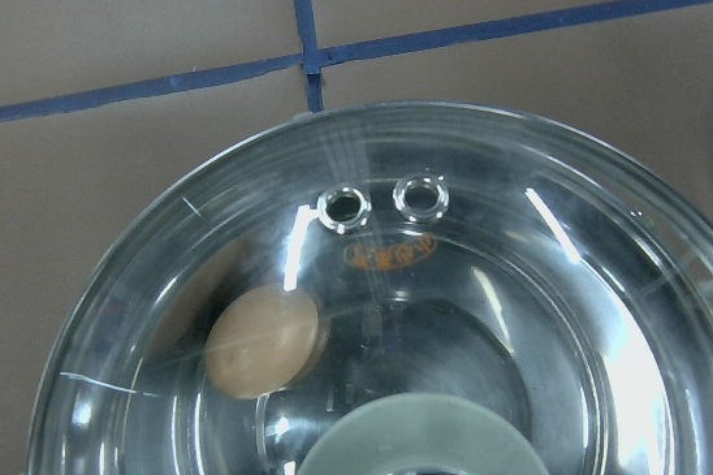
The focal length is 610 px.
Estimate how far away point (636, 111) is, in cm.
33.6
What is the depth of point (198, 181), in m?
0.20
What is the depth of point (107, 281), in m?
0.20
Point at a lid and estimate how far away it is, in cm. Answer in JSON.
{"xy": [582, 292], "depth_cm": 23.8}
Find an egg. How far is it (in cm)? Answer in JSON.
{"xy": [263, 342], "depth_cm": 25.9}
